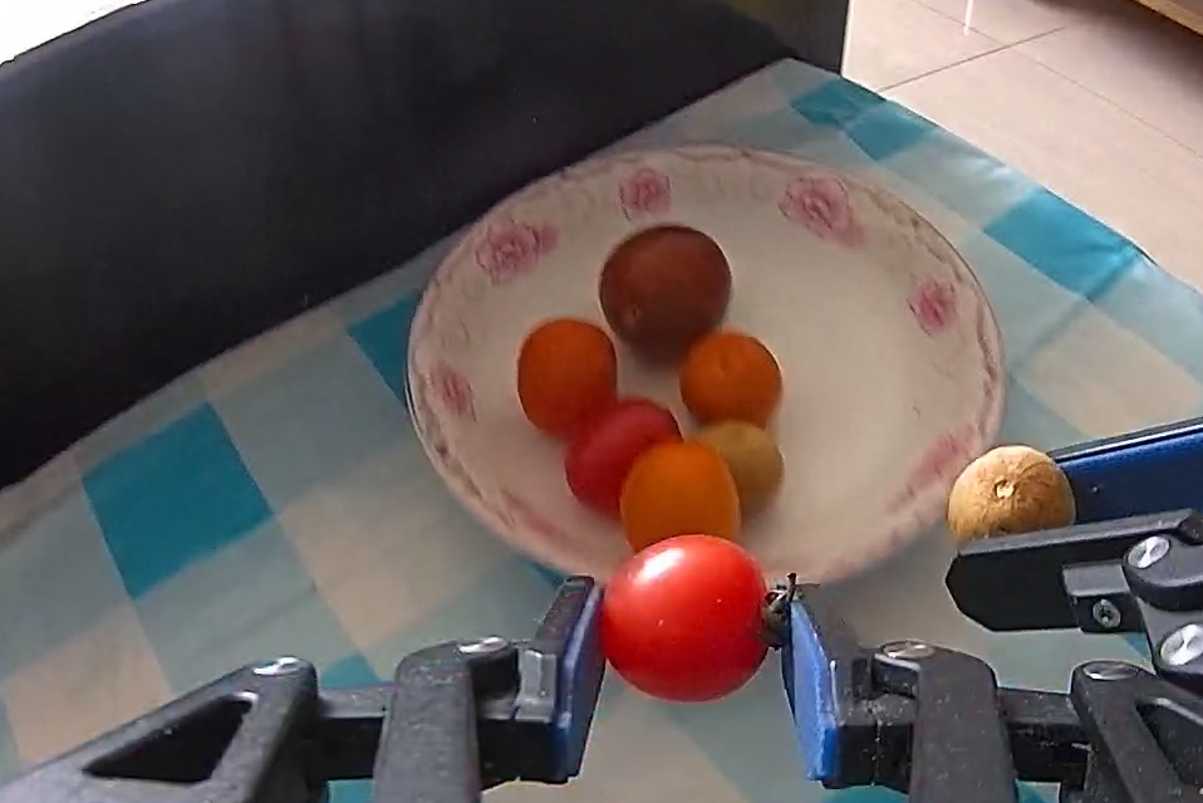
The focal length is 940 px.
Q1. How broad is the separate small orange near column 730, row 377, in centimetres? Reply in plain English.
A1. To grasp the separate small orange near column 730, row 377, the gripper must open about 3.0 centimetres.

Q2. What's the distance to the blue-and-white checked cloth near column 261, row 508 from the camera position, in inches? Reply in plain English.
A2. Seen from the camera, the blue-and-white checked cloth near column 261, row 508 lies at a depth of 10.7 inches.

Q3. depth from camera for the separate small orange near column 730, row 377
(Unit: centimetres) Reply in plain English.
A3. The distance from the camera to the separate small orange near column 730, row 377 is 27.3 centimetres.

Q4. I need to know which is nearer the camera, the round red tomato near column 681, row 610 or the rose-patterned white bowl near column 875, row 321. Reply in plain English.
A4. Looking at the round red tomato near column 681, row 610 and the rose-patterned white bowl near column 875, row 321, what sits nearer the lens is the round red tomato.

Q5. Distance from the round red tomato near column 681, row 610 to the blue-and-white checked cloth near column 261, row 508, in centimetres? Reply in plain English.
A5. The blue-and-white checked cloth near column 261, row 508 and the round red tomato near column 681, row 610 are 19.0 centimetres apart.

